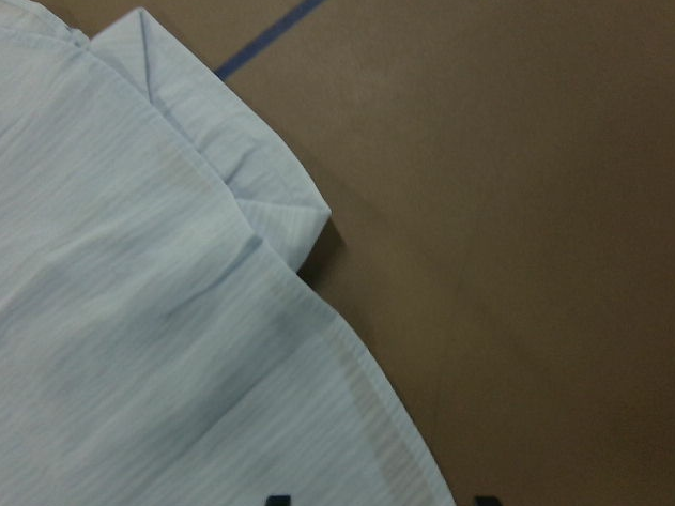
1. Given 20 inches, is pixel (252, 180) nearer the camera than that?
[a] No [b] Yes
b
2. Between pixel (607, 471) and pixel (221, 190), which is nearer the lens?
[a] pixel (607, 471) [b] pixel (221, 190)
a
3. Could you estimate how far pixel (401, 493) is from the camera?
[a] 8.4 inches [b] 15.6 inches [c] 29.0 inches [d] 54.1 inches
a
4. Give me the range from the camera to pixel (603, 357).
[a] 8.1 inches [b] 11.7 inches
a
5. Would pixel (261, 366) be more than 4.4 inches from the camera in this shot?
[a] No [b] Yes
b
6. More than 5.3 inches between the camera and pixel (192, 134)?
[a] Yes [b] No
a
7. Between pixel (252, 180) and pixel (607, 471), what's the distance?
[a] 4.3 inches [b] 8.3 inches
b
